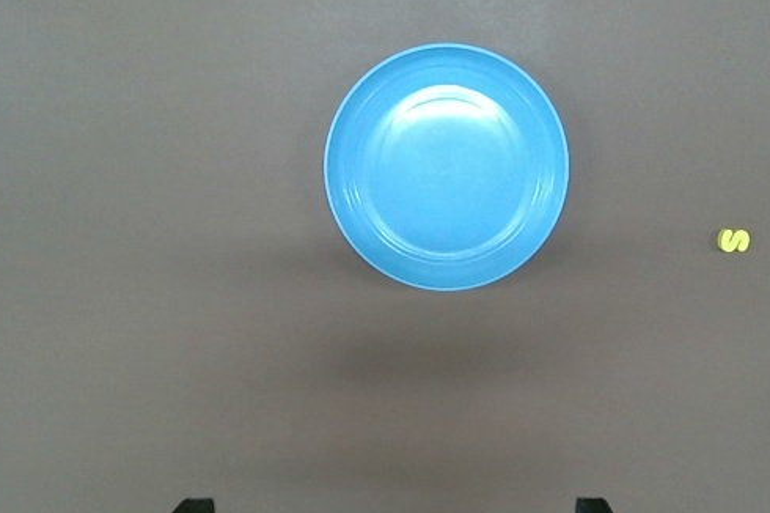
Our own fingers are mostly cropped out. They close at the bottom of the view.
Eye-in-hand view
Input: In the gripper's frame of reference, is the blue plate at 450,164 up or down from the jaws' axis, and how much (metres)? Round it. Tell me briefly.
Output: 0.13 metres up in the tool frame.
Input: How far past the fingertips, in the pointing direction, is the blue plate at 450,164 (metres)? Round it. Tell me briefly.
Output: 0.36 metres or so.
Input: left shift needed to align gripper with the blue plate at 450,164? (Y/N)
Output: N
